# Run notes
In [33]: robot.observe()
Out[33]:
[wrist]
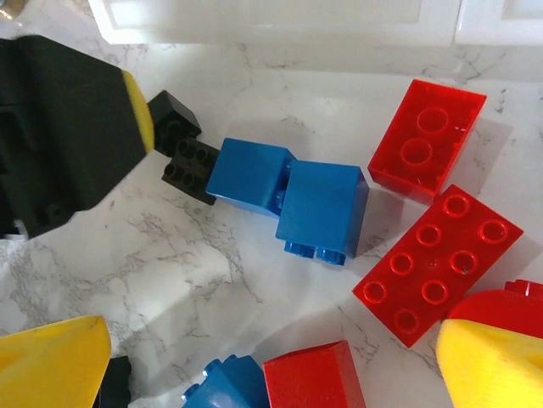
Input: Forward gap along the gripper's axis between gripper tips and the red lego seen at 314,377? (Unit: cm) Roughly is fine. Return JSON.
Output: {"result_cm": 2}
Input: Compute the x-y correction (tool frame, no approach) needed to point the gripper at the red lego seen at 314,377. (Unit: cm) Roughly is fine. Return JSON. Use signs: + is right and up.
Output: {"right_cm": 2, "up_cm": -4}
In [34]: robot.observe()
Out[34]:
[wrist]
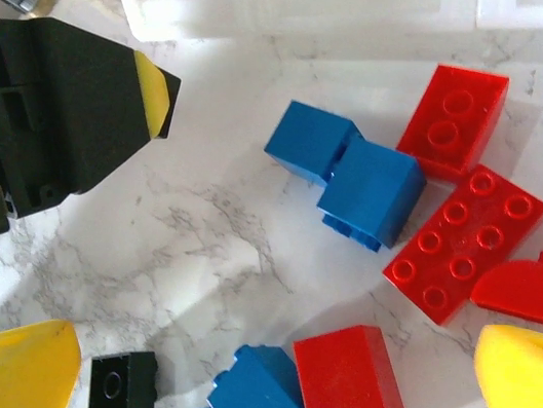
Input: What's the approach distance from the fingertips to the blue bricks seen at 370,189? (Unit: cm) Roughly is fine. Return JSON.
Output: {"result_cm": 9}
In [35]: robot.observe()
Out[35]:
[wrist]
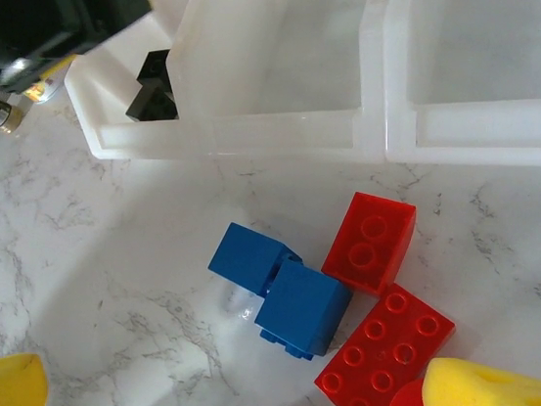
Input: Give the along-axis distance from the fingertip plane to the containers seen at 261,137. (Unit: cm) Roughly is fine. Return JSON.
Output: {"result_cm": 17}
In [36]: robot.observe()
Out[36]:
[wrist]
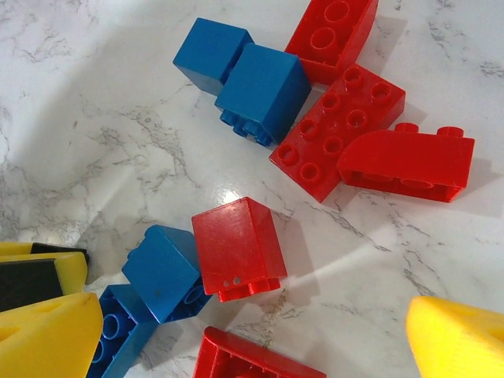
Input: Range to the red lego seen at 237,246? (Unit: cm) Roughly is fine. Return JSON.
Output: {"result_cm": 14}
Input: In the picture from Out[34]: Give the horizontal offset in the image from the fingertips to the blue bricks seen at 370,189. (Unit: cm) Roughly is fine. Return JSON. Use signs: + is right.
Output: {"right_cm": 4}
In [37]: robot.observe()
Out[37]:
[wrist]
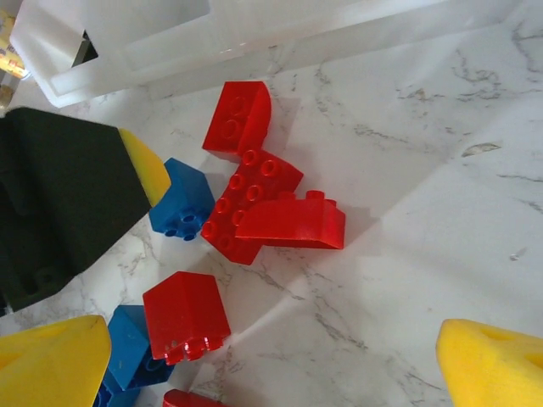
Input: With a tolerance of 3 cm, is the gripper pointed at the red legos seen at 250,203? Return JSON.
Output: {"result": true}
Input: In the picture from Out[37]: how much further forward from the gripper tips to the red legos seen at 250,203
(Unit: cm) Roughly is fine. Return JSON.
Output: {"result_cm": 10}
